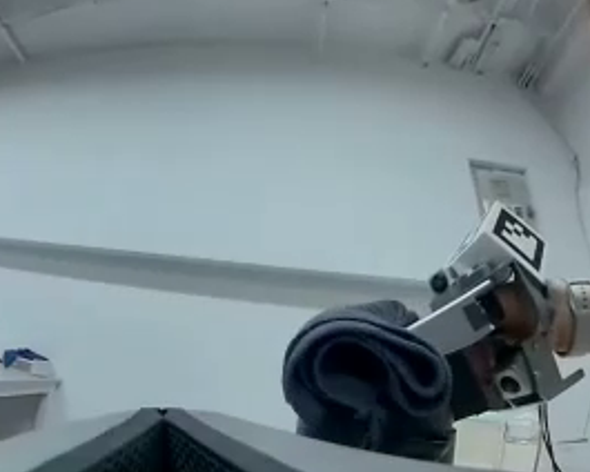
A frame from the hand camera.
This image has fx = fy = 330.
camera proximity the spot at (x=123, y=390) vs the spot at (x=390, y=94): spot at (x=123, y=390)
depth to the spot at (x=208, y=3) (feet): 6.6
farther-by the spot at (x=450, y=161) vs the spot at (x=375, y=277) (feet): 1.1
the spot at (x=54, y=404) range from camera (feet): 4.4
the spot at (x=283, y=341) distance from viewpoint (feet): 5.6
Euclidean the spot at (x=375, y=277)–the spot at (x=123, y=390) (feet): 4.7
